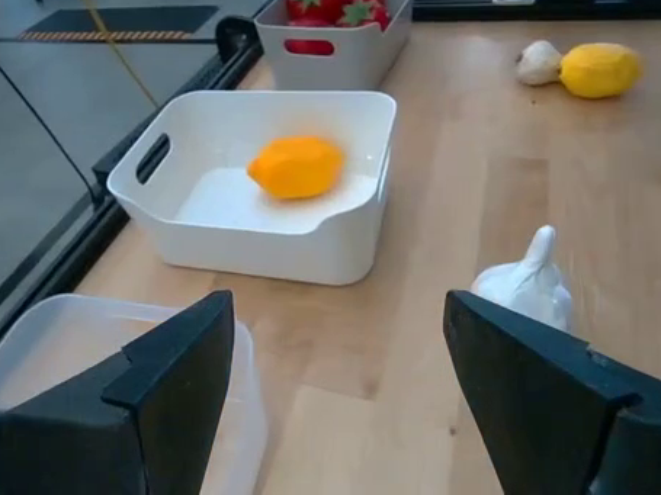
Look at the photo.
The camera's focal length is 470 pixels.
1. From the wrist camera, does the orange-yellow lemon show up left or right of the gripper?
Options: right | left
left
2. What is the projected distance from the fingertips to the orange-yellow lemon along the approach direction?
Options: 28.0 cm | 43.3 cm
28.0 cm
